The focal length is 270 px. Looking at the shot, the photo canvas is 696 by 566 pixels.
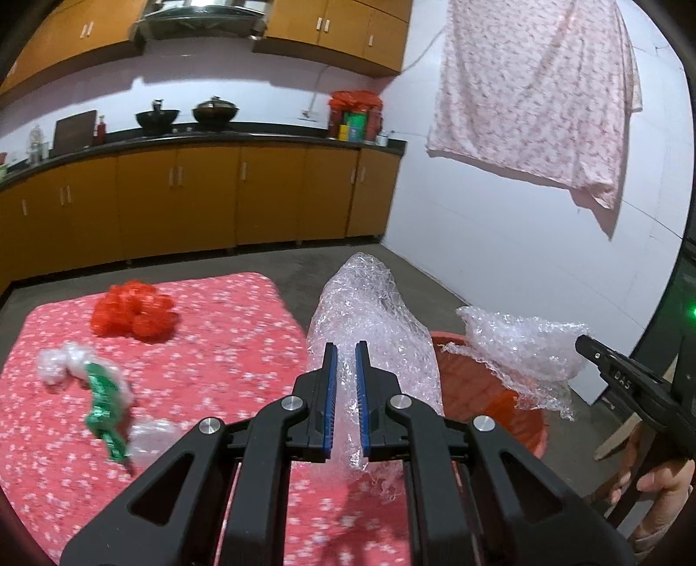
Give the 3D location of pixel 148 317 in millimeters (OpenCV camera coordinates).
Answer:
(-262, 46, 279)

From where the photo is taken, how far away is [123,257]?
3.895 ft

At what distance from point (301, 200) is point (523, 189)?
131.6cm

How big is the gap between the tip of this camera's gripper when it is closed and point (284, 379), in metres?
0.195

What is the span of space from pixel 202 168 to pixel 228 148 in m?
0.180

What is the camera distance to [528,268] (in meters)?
1.151

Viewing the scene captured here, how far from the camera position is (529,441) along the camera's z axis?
0.262 m

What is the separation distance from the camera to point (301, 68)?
159.1 cm

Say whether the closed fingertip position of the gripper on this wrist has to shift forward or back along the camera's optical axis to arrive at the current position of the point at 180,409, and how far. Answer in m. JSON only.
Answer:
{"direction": "forward", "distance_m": 0.091}

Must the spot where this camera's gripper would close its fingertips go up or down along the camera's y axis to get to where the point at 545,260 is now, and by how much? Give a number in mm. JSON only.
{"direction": "up", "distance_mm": 145}

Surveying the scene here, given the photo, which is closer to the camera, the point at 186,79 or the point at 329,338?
the point at 329,338

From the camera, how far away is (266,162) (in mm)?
1408

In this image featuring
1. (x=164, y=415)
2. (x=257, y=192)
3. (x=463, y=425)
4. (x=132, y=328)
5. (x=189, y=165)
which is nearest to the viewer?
(x=463, y=425)

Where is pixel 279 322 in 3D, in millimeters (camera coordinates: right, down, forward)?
(-101, 58, 385)

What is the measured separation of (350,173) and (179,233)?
1169 millimetres

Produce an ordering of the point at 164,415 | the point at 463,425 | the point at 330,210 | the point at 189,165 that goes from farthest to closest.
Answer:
the point at 330,210
the point at 189,165
the point at 164,415
the point at 463,425

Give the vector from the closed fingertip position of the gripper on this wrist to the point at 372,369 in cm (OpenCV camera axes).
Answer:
(0.9, -0.4, -3.9)

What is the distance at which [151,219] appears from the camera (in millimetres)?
1200

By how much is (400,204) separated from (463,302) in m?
0.861

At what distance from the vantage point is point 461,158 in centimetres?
138.9

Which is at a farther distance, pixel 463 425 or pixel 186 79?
pixel 186 79

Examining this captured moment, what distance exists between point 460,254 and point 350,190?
0.855 meters

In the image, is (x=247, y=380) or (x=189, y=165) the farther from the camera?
(x=189, y=165)

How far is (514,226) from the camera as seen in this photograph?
1.184 meters

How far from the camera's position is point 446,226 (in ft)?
5.230

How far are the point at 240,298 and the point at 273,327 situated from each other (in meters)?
0.092

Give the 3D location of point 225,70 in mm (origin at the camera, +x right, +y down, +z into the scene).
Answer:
(-885, -1535, 1328)
